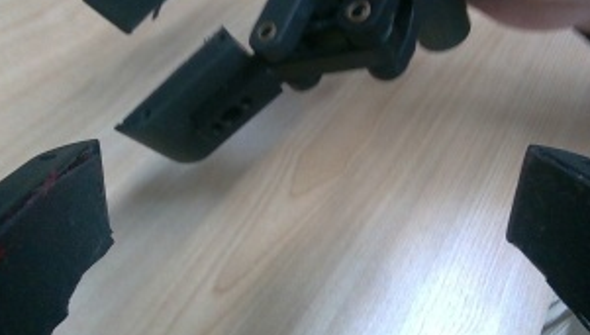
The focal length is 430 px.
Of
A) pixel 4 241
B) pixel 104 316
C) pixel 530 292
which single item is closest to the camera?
pixel 4 241

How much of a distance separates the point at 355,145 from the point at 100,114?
0.457 feet

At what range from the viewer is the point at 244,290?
189mm

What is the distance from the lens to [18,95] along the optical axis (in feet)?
0.720

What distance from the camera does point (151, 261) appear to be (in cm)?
18.8

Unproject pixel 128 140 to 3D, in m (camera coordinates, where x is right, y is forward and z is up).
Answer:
(-0.087, 0.216, 0.014)

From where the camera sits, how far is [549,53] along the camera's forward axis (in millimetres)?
302

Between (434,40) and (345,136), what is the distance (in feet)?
0.249

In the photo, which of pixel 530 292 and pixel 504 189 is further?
pixel 504 189

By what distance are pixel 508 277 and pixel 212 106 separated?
177mm

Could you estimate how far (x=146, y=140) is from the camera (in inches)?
4.17

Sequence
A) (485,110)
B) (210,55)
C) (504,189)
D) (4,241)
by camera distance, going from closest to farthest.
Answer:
(4,241)
(210,55)
(504,189)
(485,110)

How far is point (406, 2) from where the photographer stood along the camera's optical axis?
0.318ft

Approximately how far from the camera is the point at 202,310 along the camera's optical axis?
0.182 metres

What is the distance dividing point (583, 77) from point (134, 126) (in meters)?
0.308

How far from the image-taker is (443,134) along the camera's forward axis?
251 millimetres

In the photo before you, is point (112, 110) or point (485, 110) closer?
point (112, 110)

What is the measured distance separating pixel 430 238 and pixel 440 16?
10.6 cm

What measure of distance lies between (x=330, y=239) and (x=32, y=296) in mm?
156

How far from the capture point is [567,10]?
159mm

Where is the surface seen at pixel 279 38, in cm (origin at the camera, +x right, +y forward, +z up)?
(-0.4, 9.1, 2.8)

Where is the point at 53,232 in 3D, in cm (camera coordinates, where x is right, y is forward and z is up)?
(-3.9, 6.6, -1.0)
